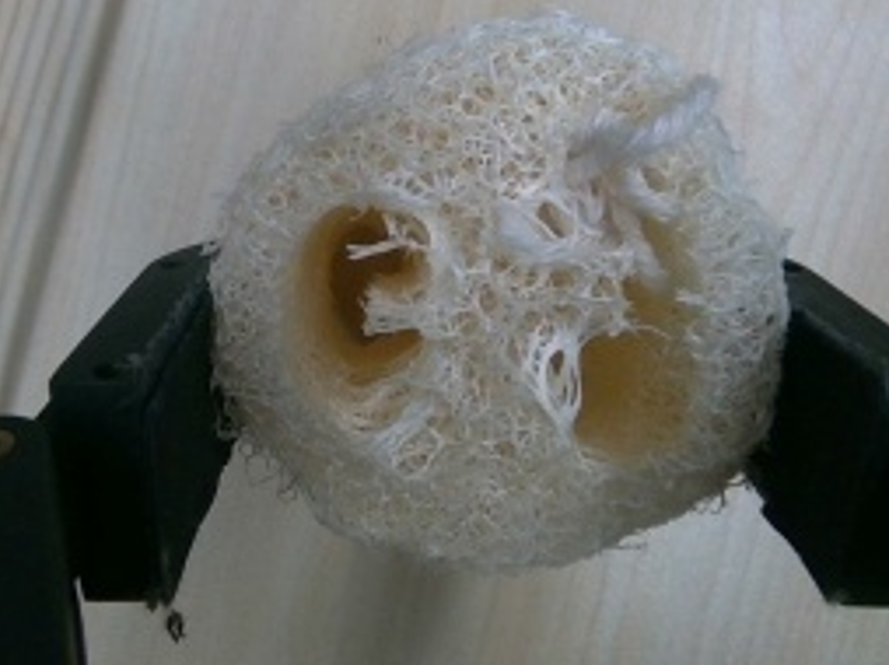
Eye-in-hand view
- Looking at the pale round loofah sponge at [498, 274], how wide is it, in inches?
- 2.3 in
